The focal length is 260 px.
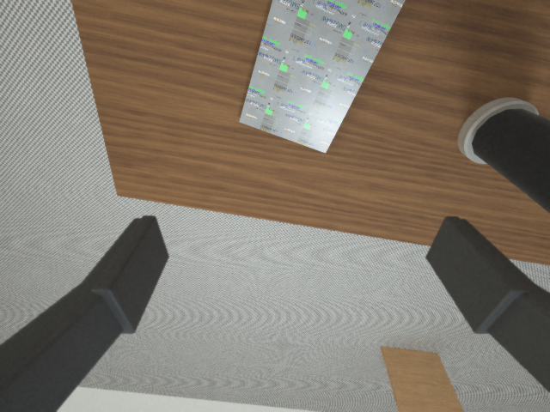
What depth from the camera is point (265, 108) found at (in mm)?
348

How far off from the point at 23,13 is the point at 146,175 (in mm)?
1200

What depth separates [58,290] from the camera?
7.056 feet

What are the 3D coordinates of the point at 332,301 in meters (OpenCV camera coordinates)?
(0.471, 0.790, 2.105)

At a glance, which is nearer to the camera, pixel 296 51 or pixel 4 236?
pixel 296 51

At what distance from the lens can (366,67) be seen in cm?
31.4

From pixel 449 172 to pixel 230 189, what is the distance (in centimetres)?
35.8

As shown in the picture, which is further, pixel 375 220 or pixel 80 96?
pixel 80 96

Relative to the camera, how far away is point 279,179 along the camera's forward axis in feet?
1.406

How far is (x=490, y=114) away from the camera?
13.17 inches

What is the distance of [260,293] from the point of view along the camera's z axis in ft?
6.789

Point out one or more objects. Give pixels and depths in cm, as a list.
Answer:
- book (314, 65): 31.5 cm

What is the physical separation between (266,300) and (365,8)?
2116mm

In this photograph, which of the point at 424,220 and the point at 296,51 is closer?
the point at 296,51

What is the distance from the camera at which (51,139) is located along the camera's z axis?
1.328 meters

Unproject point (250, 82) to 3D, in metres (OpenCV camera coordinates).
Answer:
(-0.032, -0.159, 0.329)

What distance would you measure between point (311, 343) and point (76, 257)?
2.192m

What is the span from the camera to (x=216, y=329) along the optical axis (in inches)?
96.18
